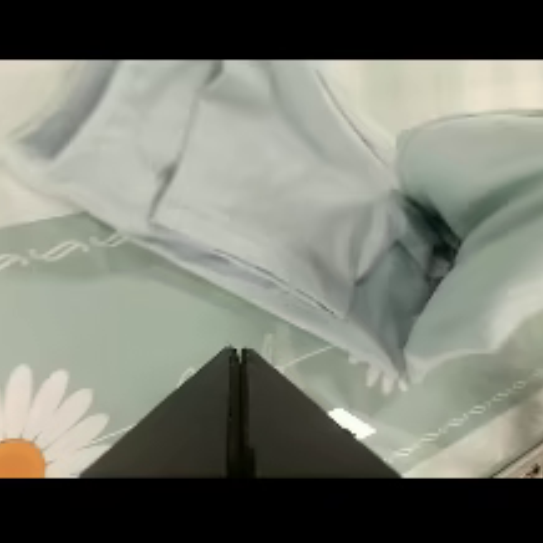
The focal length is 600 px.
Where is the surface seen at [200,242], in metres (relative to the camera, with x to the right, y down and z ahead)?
(-0.044, -0.018, 0.372)

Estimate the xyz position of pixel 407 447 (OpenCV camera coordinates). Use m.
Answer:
(0.113, 0.146, 0.499)

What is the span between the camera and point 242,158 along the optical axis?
1.266 ft

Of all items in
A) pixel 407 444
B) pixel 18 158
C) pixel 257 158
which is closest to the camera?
pixel 18 158

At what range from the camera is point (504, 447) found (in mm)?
579

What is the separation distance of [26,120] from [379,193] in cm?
25.9

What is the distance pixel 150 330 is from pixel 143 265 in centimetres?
3.9

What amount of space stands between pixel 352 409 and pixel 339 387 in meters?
0.024

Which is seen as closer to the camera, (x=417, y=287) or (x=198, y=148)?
(x=198, y=148)

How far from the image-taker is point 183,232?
1.197ft

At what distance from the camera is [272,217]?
40.3cm

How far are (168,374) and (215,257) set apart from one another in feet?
0.259

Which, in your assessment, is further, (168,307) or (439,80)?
(439,80)

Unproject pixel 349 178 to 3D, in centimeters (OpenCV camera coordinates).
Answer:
(5.7, -6.8, 44.0)

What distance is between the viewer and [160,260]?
1.173 ft

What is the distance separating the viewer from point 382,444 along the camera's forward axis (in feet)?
1.578

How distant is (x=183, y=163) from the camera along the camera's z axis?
0.361 meters

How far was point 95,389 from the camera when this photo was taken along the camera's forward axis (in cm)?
34.0

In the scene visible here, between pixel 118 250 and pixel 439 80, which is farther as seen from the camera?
pixel 439 80

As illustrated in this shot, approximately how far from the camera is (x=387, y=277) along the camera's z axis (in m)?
0.469

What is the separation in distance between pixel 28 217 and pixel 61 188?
2.4cm

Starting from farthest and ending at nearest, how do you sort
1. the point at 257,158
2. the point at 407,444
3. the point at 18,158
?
1. the point at 407,444
2. the point at 257,158
3. the point at 18,158

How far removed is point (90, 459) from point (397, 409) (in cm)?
25.4
